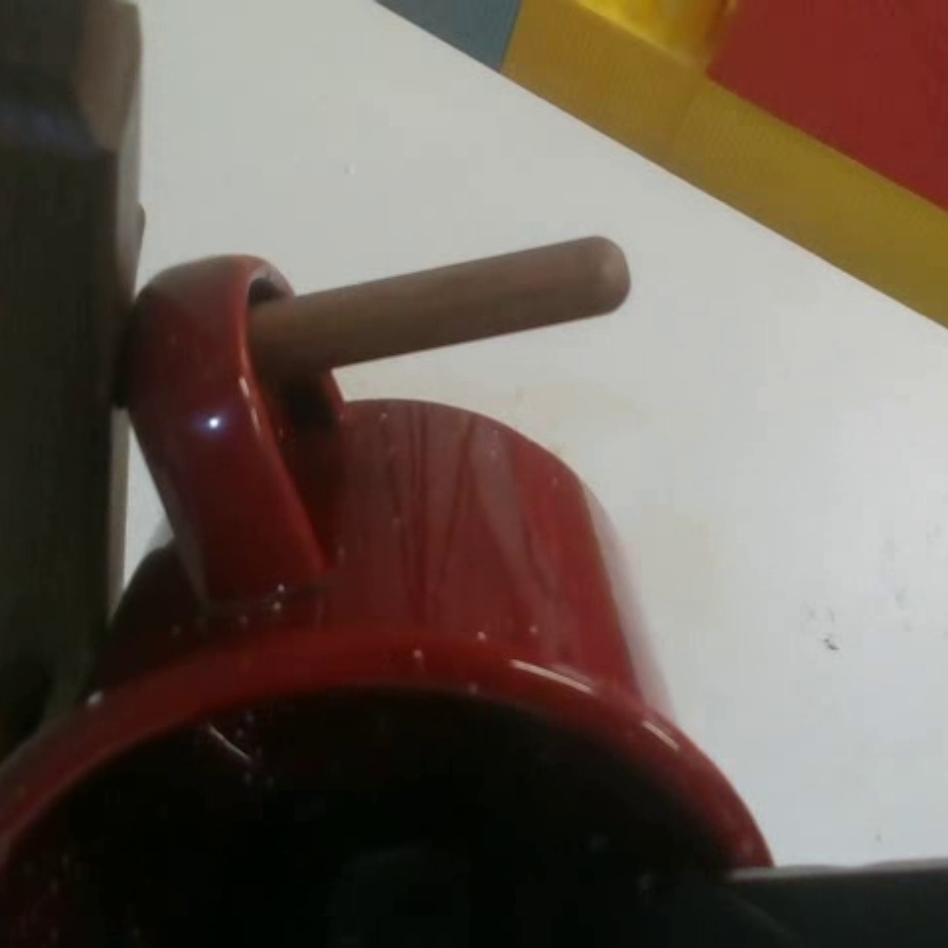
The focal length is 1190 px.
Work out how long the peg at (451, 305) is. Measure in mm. 44 mm
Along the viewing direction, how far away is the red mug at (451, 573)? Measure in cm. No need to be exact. 14 cm
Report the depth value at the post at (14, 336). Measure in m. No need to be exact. 0.12 m
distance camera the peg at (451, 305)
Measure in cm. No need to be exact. 13 cm
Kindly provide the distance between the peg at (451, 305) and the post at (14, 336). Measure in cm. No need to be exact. 5 cm
